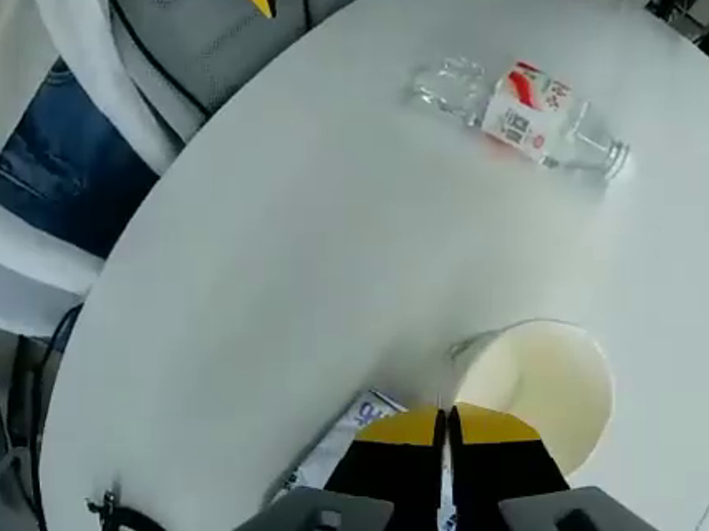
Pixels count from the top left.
Prompt: Is the point at (322, 434) nearer to the camera than the point at (390, 196), or the other way round?
Response: the point at (322, 434)

Prompt: Which is at a greater distance from the camera, the point at (289, 38) or the point at (414, 321)?
Response: the point at (289, 38)

Prompt: what is distance of the point at (663, 28) to the camera
In meters, please. Round it.
Response: ~0.26 meters

Prompt: Not the pixel distance, the real one: how far is the point at (236, 334) from the point at (390, 196)? In meters, please. Round it.
Response: ~0.14 meters

Prompt: depth from camera for the point at (236, 334)
In meters, please. Round it.
Response: ~0.22 meters

Prompt: The point at (663, 28) to the point at (653, 25), how far? In meters, please. Round it.
Response: ~0.02 meters

Prompt: Estimate depth: the point at (653, 25). In meters, please. Round it.
Response: ~0.26 meters

